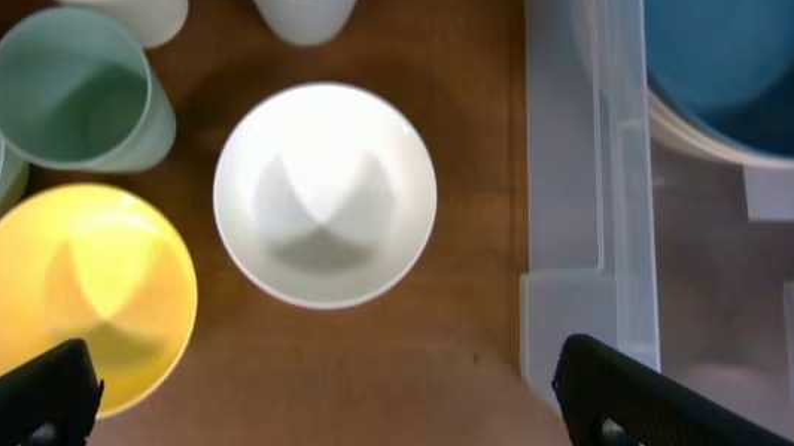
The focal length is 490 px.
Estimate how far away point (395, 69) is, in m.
0.318
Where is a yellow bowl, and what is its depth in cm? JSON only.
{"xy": [81, 273], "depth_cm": 29.1}
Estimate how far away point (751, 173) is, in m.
0.315
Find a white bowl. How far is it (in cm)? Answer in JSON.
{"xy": [325, 178], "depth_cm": 30.6}
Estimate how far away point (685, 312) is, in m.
0.303
